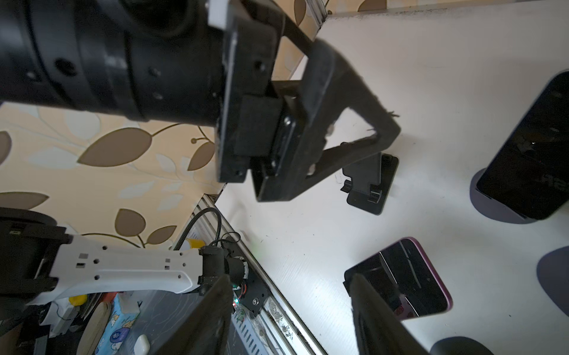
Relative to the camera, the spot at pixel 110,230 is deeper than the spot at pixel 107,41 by 0.485 m.
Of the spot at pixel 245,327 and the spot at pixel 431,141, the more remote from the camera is the spot at pixel 245,327.
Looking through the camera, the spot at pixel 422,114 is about 0.395 m away.
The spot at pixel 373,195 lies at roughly 0.353 m from the camera.
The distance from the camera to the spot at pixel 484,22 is 0.389 m.
